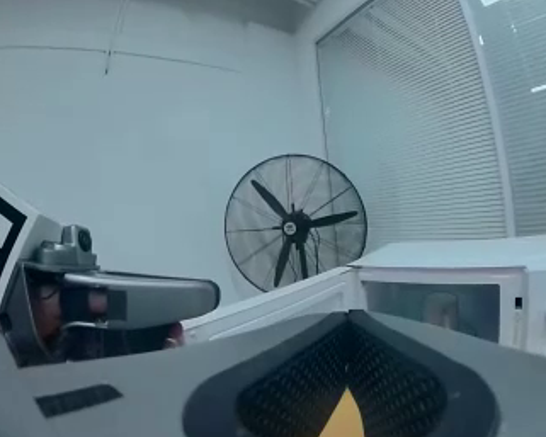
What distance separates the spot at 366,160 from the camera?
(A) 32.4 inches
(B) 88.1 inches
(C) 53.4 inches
C
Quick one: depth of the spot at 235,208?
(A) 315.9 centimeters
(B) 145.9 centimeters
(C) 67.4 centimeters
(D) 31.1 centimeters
B
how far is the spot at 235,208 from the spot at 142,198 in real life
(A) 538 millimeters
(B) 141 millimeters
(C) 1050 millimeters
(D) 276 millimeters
A
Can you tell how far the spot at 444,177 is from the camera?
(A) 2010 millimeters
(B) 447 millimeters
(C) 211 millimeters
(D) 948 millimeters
D
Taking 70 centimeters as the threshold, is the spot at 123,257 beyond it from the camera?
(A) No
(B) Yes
B
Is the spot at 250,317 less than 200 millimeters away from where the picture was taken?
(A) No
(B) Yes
A
